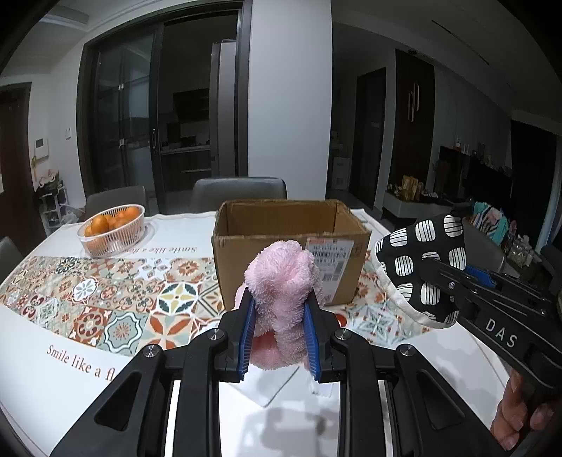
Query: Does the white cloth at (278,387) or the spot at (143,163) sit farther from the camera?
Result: the spot at (143,163)
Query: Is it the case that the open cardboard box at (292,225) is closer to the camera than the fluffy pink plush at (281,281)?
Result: no
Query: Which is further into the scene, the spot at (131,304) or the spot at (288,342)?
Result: the spot at (131,304)
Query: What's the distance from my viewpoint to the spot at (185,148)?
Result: approximately 3.026 metres
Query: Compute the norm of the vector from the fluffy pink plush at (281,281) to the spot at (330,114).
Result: approximately 1.565 metres
